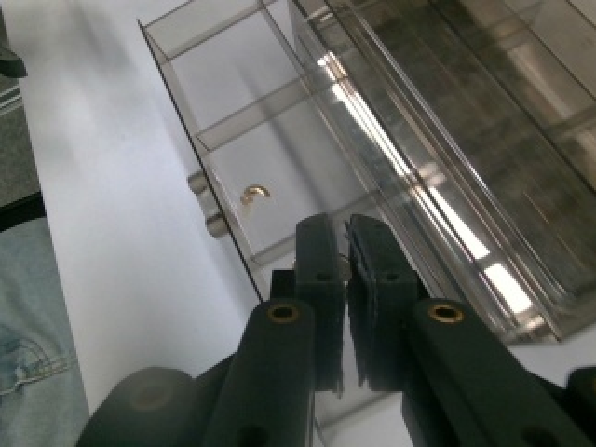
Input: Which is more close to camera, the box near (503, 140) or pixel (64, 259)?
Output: box near (503, 140)
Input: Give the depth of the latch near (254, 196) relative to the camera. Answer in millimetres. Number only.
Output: 279
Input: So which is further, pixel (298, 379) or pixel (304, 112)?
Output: pixel (304, 112)
